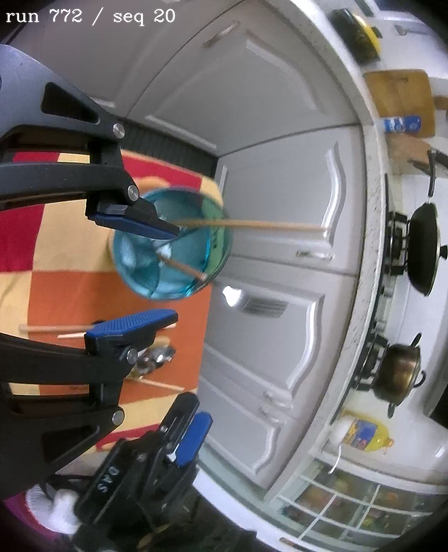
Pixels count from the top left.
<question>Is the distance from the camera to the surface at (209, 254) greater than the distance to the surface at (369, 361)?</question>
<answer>No</answer>
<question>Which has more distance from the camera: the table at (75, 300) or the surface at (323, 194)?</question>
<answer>The surface at (323, 194) is the farther one.</answer>
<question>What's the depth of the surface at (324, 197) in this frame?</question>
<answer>Roughly 0.516 m.</answer>
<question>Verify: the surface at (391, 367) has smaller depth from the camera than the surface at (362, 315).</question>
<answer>No</answer>
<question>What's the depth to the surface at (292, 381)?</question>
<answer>I'd say 0.540 m.</answer>
